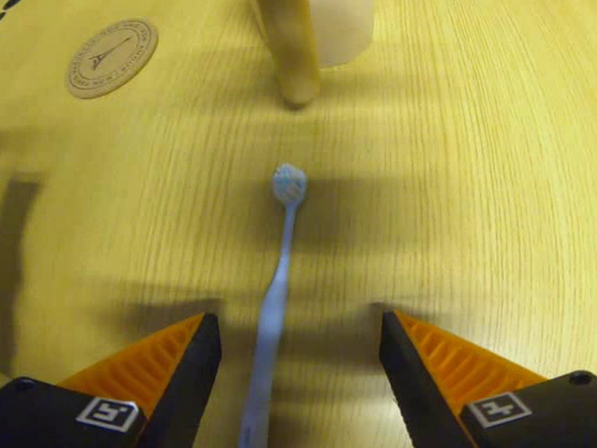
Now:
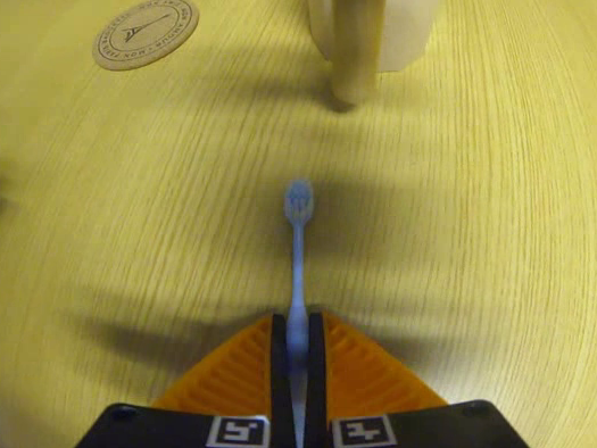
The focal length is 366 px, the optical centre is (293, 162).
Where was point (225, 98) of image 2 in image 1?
[190, 112]
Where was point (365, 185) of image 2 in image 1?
[325, 175]
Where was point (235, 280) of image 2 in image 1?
[219, 276]
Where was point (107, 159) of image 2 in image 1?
[93, 181]
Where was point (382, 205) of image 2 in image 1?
[343, 191]
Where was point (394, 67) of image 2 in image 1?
[341, 60]
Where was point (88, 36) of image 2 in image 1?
[58, 68]
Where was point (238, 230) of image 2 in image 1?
[215, 231]
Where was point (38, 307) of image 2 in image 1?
[52, 324]
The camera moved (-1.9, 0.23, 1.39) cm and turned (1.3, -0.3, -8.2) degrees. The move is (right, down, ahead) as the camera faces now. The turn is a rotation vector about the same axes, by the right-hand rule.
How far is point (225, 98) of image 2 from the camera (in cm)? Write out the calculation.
Same point in image 1: (190, 112)
Lens distortion: too large to triangulate
Depth by eye: about 21.3 cm
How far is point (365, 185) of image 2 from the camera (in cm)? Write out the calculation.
Same point in image 1: (325, 175)
Lens distortion: small
With the camera's turn undone = (325, 175) rotated by (-1.3, 0.3, 8.2) degrees = (324, 188)
Parallax in x = 324 - 365 = -41 px
Pixels from centre = 324 - 293 = 31 px
Depth = (focal length * move right - pixels from centre * move ahead) / parallax = (366 * (-1.9) - 31 * 1.39) / (-41) = (-695.4 - 43.09) / (-41) = -738.49 / (-41) = 18.0 cm
